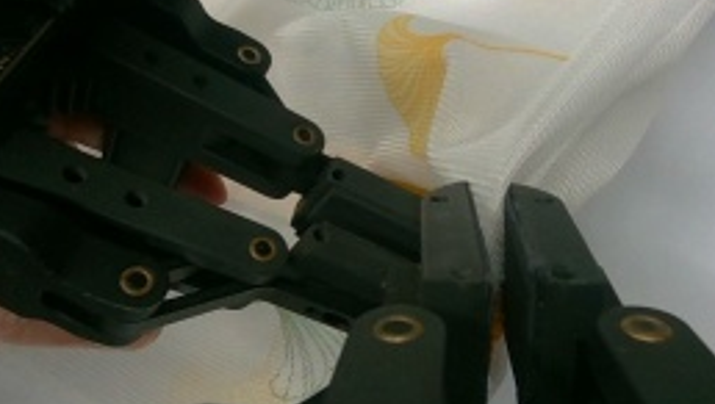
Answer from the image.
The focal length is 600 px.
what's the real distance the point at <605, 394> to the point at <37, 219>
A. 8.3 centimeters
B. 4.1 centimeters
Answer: A.
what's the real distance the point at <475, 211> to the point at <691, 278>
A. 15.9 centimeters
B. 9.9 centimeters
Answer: B.
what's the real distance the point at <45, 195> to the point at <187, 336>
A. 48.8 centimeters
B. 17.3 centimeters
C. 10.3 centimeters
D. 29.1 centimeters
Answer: C.
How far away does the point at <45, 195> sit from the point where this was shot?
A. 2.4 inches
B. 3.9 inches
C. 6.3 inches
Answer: B.
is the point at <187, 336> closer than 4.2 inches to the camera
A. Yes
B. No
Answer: B.
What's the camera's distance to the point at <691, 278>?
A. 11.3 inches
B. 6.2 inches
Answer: B.
